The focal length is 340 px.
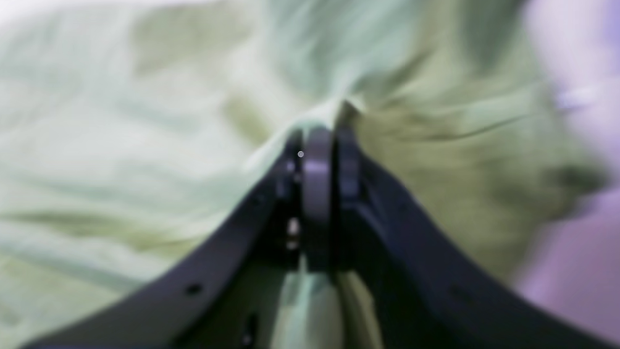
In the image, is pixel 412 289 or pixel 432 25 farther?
pixel 432 25

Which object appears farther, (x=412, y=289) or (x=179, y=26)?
(x=179, y=26)

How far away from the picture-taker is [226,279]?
62 millimetres

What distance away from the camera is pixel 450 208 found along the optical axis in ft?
0.57

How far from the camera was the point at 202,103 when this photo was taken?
0.20 metres

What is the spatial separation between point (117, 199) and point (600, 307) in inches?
10.67

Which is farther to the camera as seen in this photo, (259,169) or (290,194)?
(259,169)

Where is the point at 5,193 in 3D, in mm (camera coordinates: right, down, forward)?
(-177, 11, 204)

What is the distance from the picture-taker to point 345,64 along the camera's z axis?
193 mm

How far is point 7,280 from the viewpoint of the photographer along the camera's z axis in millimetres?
198

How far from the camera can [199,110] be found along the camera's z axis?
19.8 cm

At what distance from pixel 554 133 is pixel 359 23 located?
5.00 inches

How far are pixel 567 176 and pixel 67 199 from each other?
0.28 metres

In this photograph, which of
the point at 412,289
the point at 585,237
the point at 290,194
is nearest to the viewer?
the point at 412,289

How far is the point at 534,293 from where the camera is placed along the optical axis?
173 millimetres

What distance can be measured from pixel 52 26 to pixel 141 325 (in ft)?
0.78

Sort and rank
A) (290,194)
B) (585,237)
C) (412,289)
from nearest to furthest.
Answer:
1. (412,289)
2. (290,194)
3. (585,237)

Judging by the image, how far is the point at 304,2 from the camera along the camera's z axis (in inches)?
7.94

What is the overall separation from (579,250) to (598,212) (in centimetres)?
2.3

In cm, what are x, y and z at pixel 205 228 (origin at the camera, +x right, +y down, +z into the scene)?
(-5.7, 3.0, 19.1)

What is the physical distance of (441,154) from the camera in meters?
0.18

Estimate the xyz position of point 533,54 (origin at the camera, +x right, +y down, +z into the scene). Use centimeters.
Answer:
(12.9, -6.9, 18.7)

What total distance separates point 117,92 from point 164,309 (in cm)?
18.9
